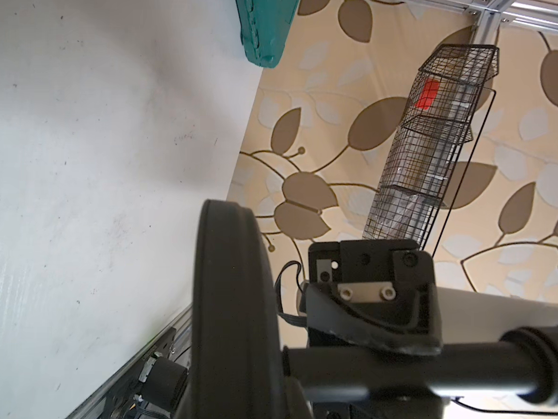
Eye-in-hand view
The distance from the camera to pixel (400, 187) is 60.4 centimetres.
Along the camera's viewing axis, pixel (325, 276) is 21.9 centimetres out.
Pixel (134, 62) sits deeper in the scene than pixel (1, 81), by 10.3 centimetres.
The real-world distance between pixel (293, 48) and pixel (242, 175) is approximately 29.9 centimetres.
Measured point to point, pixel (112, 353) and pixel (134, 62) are 31.5 centimetres apart.
